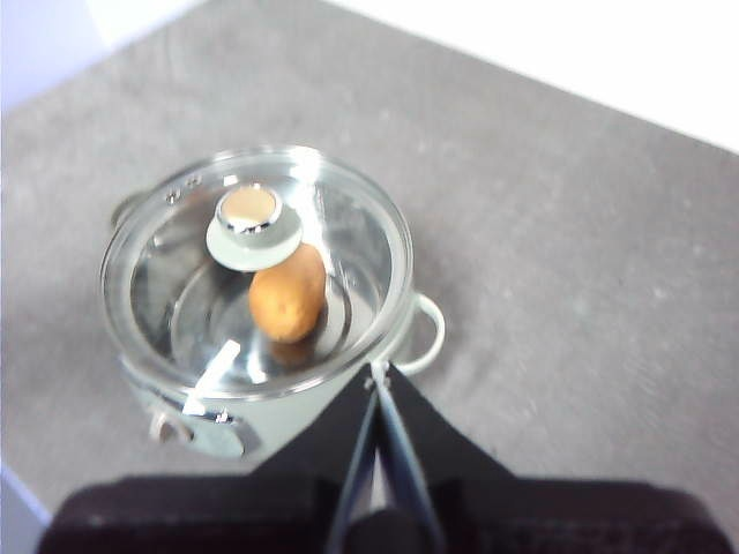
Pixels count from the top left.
Input: Could you tell me how far apart the pot at (221,421) and the knob at (252,223) really are? No need to be exact. Reply in plain English.
Output: It's about 138 mm.
Input: Could you tell me how far apart the point at (723,302) and the potato at (286,292) really are? No need to be exact. Reply in plain English.
Output: It's about 448 mm.
Input: Could you tell me how far apart the point at (288,92) and the point at (233,104) really are? No need to be exact. Reply in plain English.
Output: It's about 79 mm.
Input: Could you tell me how far apart the point at (465,495) and the point at (152,136) really are? No need to be exact. Reply in plain English.
Output: It's about 744 mm.
Input: Could you tell me how far apart the point at (565,464) and the point at (72,285) really are? No need to be exact. Reply in plain English.
Output: It's about 519 mm.
Input: Depth comparison between the potato at (286,292) and the point at (233,104): which is farther? Reply in plain English.
Output: Looks like the point at (233,104).
